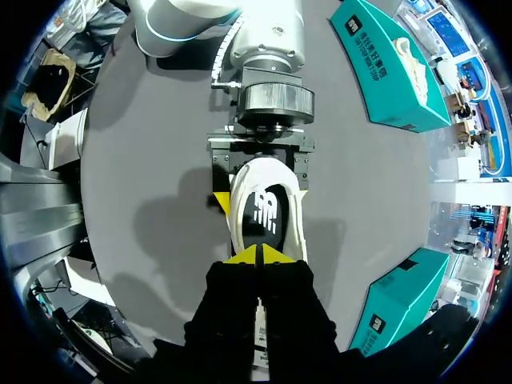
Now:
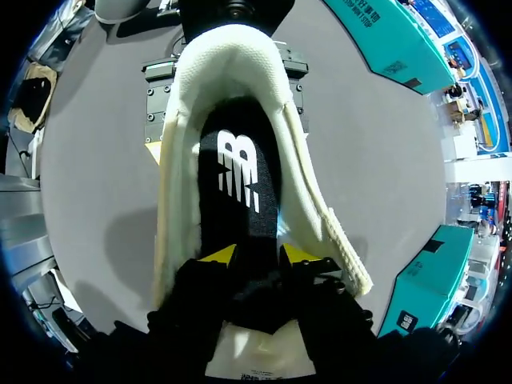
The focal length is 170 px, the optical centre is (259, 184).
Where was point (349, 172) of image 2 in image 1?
[336, 206]
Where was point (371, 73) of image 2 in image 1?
[370, 122]
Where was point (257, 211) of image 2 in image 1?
[273, 233]
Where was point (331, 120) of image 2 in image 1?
[328, 169]
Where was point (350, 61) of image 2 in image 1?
[353, 112]
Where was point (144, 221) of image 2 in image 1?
[196, 231]
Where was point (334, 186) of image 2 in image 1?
[323, 215]
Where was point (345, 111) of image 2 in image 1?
[340, 161]
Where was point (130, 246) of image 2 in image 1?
[182, 247]
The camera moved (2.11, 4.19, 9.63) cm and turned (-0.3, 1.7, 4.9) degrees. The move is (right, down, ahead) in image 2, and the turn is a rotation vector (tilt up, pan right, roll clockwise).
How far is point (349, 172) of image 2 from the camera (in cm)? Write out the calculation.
Same point in image 1: (336, 206)
Lens distortion: too large to triangulate
Estimated depth ≈ 18.9 cm
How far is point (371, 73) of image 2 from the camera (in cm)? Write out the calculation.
Same point in image 1: (370, 122)
Lens distortion: too large to triangulate
Estimated depth ≈ 21.0 cm
